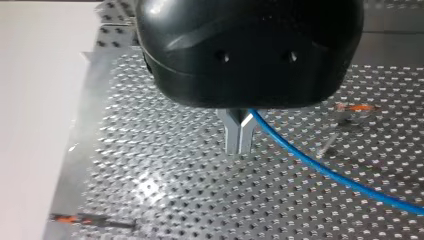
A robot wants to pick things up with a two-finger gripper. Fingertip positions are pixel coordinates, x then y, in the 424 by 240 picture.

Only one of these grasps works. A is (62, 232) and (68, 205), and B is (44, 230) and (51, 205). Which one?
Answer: A

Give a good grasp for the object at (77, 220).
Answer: [[77, 233], [84, 206]]

